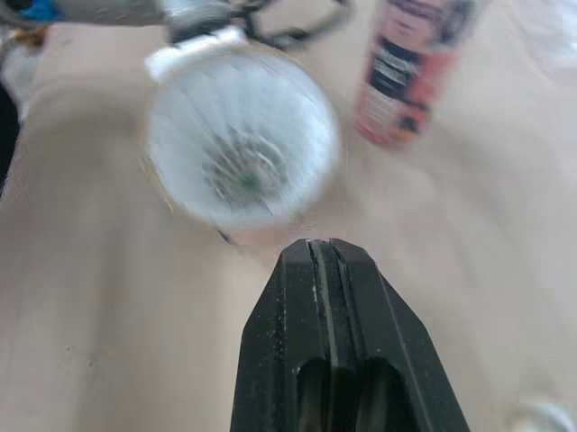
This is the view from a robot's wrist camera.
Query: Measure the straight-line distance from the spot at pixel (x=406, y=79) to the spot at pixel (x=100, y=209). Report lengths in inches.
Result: 9.5 in
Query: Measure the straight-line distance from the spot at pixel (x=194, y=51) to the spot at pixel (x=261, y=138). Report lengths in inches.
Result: 2.3 in
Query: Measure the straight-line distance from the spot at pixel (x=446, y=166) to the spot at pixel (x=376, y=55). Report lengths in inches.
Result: 4.3 in
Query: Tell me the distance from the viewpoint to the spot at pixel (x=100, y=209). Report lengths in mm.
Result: 264 mm
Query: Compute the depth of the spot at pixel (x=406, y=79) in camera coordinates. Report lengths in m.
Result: 0.247 m
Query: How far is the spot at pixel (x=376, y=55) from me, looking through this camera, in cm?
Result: 25.0 cm
